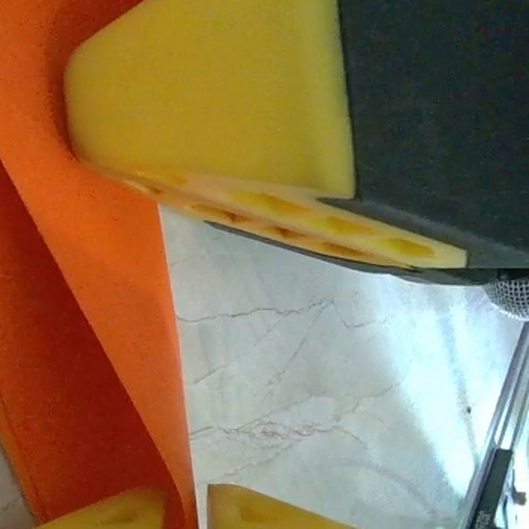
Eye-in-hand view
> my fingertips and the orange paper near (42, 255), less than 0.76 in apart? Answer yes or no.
No.
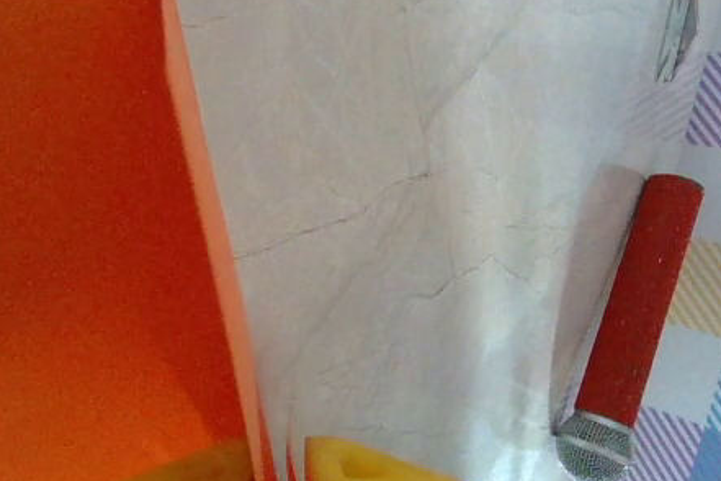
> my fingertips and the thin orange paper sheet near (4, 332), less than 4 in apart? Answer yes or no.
Yes.
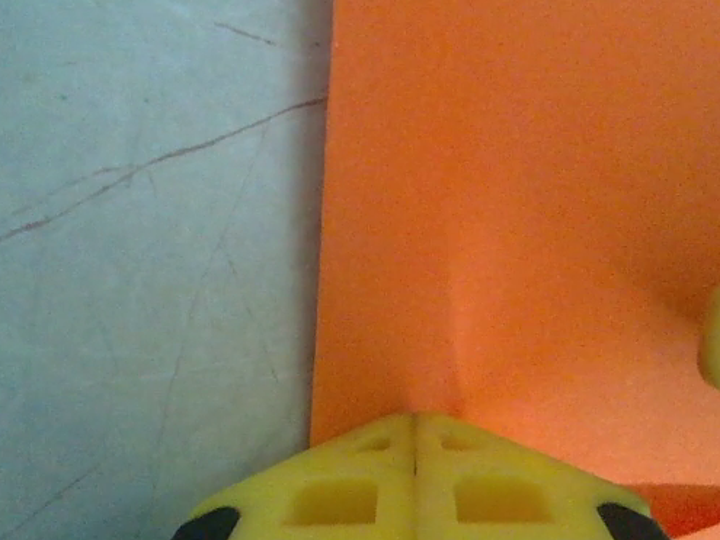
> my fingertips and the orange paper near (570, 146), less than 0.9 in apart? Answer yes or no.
No.
